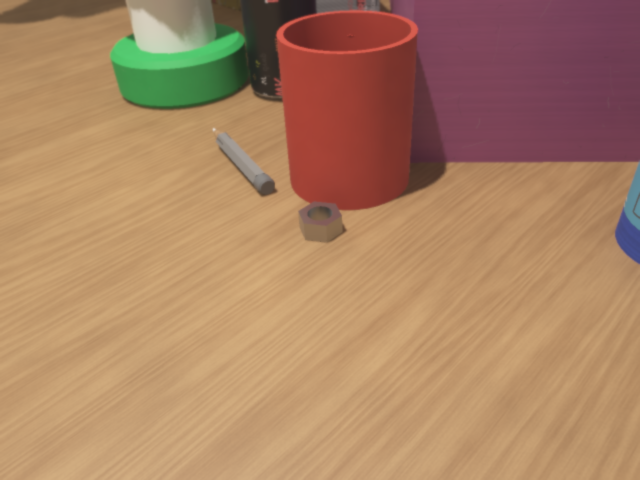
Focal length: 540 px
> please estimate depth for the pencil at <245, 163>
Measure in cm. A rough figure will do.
roughly 31 centimeters
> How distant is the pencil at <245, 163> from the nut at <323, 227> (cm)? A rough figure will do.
roughly 8 centimeters
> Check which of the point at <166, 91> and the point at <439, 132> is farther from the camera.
the point at <166, 91>
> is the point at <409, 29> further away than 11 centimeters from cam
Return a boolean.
true
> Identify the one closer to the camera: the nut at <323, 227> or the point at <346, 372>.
the point at <346, 372>
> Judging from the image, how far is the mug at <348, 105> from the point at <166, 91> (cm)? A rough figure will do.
roughly 19 centimeters
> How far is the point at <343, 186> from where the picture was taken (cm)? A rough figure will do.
roughly 28 centimeters
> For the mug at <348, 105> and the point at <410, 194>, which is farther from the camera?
the point at <410, 194>
